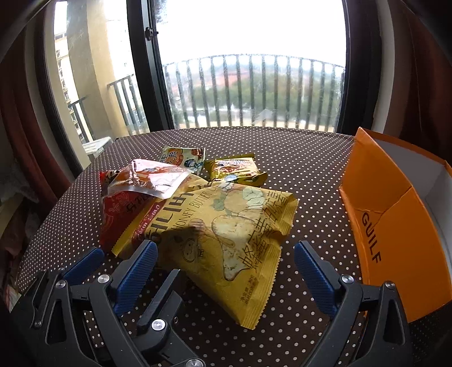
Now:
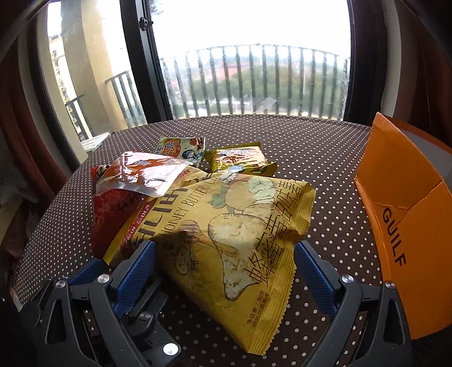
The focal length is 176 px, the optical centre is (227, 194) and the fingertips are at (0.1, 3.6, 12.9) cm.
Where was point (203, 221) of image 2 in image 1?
[207, 219]
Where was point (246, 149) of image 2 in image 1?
[241, 160]
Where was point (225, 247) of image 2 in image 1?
[224, 240]
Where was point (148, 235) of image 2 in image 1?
[161, 228]
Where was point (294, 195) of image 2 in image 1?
[279, 203]
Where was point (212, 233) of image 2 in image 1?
[214, 229]
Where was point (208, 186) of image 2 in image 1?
[210, 192]
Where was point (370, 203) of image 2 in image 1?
[352, 208]
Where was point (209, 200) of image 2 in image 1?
[211, 204]
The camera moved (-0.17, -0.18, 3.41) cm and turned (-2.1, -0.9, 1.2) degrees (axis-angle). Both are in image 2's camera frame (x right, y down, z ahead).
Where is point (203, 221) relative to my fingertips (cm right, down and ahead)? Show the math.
In image 1: (207, 219)
Lens distortion: small
Corrected for the turn = (207, 219) rotated by (2.1, 0.9, -1.2) degrees = (210, 213)
Shift in y = 213 - 221 = -8 px, too small to triangulate
Depth by eye ≈ 12.0 cm
Right of the camera = (x - centre x) * depth / focal length = (203 - 227) * 12.0 / 176 = -1.6 cm
Down from the camera = (y - centre y) * depth / focal length = (221 - 194) * 12.0 / 176 = 1.8 cm
Offset = (right, down, depth) - fingertips = (-1.6, 1.8, 12.0) - (0.1, 3.6, 12.9) = (-1.7, -1.8, -0.9) cm
Between the fingers? no
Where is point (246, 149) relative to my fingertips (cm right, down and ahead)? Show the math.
In image 1: (241, 160)
Lens distortion: small
Corrected for the turn = (241, 160) rotated by (2.1, 0.9, -1.2) degrees = (243, 153)
Shift in y = 153 - 149 = 4 px, too small to triangulate
Depth by eye ≈ 23.8 cm
Right of the camera ≈ 2.6 cm
Down from the camera ≈ -6.3 cm
Offset = (right, down, depth) - fingertips = (2.6, -6.3, 23.8) - (0.1, 3.6, 12.9) = (2.5, -9.9, 10.9) cm
Between the fingers? no
